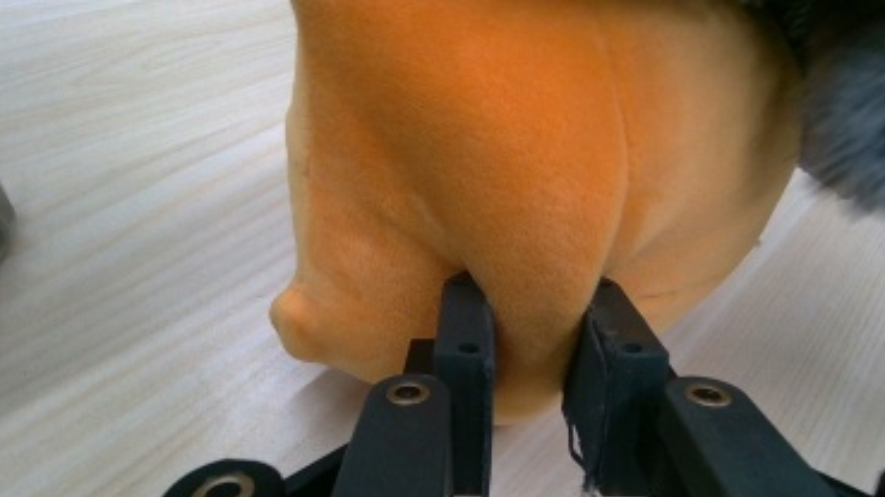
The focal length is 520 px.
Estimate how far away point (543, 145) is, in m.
0.087
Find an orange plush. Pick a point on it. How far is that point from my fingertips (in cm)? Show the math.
Where the fingertips would meet: pixel (526, 322), depth ≈ 11.4 cm
Orange plush: pixel (543, 142), depth ≈ 8.7 cm
Forward = object depth - fingertip depth = 8.7 - 11.4 = -2.7 cm
Right of the fingertips ≈ 0.1 cm
Down from the fingertips ≈ -3.2 cm
Distance = √(forward² + right² + down²) = √((-2.7)² + 0.1² + (-3.2)²) = 4.2 cm
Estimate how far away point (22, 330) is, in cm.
14.6
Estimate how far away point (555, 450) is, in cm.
15.3
